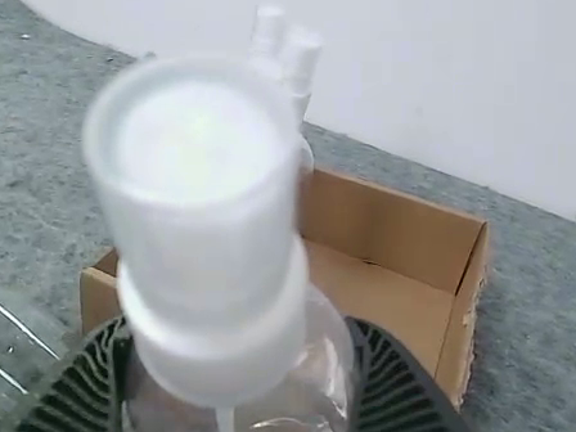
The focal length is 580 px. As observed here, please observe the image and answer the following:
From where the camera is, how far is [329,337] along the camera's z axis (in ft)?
0.364

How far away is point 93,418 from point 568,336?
375 millimetres

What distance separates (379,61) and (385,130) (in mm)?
69

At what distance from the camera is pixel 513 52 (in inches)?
19.33

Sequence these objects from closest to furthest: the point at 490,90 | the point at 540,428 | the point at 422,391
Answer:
the point at 422,391 → the point at 540,428 → the point at 490,90

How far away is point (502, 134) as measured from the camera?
0.527 m

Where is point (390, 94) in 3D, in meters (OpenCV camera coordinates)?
(0.098, -0.117, 0.561)

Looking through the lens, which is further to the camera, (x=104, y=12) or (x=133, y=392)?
(x=104, y=12)

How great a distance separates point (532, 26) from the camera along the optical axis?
475 mm

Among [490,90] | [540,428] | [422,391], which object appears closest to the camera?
[422,391]

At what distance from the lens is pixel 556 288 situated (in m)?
0.434

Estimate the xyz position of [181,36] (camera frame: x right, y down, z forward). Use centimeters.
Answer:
(-11.9, -20.1, 64.1)

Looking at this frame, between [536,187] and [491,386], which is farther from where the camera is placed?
[536,187]

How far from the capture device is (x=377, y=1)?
20.61 inches

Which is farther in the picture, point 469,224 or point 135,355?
point 469,224

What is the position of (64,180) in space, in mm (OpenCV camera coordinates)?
(-175, -28, 446)

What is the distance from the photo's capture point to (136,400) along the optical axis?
0.353 ft

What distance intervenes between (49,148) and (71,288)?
179 millimetres

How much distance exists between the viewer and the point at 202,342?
0.089 meters

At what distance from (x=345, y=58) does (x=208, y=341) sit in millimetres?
512

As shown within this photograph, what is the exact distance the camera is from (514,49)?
49.0 cm

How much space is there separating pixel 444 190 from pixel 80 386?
18.16 inches

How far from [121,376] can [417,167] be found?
1.567ft
